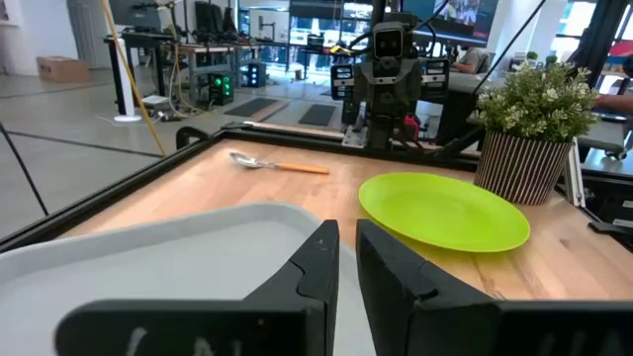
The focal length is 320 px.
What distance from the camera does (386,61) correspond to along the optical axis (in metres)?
0.51

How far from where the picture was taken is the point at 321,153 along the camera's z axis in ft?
2.39

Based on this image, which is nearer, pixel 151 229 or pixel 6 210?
pixel 151 229

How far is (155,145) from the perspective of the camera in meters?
3.14

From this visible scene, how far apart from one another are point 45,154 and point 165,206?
312.0cm

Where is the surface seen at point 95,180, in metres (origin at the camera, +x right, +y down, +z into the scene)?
(-1.677, -0.004, 2.380)

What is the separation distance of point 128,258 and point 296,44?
17.662ft

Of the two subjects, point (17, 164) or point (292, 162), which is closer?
point (292, 162)

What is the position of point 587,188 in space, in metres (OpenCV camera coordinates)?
(0.574, 0.016, 0.675)

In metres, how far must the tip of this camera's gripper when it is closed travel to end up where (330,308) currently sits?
0.04

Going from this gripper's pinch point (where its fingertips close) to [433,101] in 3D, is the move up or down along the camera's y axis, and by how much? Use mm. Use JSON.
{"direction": "up", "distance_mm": 147}

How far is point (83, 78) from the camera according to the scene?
5303mm

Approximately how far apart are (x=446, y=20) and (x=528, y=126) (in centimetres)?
78.5

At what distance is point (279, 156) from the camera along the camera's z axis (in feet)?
2.27

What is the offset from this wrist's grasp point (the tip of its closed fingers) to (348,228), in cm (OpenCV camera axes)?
(3.1, 4.7, 33.4)

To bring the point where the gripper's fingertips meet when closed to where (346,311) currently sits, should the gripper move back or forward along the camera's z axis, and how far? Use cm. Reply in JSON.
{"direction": "forward", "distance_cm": 19.5}

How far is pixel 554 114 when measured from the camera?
49.5 centimetres

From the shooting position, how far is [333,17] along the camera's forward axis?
5079mm

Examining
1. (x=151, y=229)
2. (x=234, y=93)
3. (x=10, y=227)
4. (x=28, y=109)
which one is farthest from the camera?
(x=234, y=93)

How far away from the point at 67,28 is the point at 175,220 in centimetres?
660.7

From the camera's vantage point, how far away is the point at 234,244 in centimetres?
39.0

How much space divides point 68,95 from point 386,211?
19.088ft

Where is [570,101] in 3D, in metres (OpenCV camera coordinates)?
(0.386, -0.122, 0.487)

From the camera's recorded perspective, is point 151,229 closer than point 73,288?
No

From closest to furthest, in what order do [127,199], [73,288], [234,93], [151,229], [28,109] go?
[73,288]
[151,229]
[127,199]
[28,109]
[234,93]

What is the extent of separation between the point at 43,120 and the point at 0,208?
84.53 inches

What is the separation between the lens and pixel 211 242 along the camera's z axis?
389 mm
